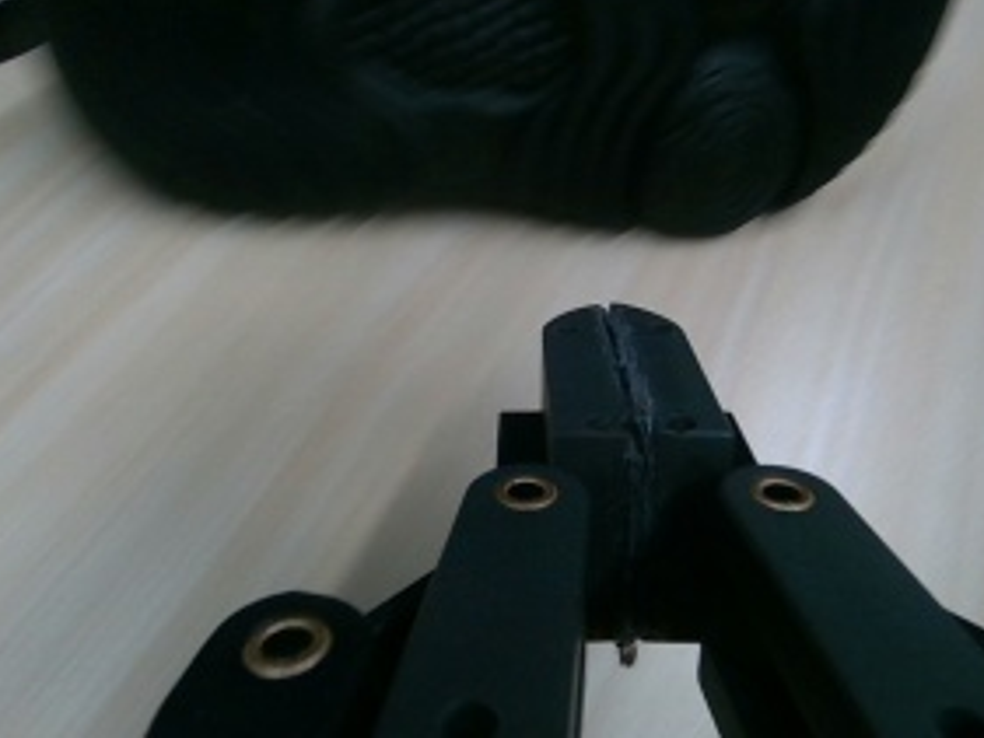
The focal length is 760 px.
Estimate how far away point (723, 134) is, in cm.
15.6
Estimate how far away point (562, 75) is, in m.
0.15
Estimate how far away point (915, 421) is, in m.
0.17
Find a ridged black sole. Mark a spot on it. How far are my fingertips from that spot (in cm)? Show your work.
Where the fingertips would meet: pixel (604, 369), depth ≈ 11.4 cm
Ridged black sole: pixel (618, 64), depth ≈ 14.5 cm
Forward = object depth - fingertip depth = 14.5 - 11.4 = 3.1 cm
Right of the fingertips ≈ 0.5 cm
Down from the fingertips ≈ -5.6 cm
Distance = √(forward² + right² + down²) = √(3.1² + 0.5² + (-5.6)²) = 6.4 cm
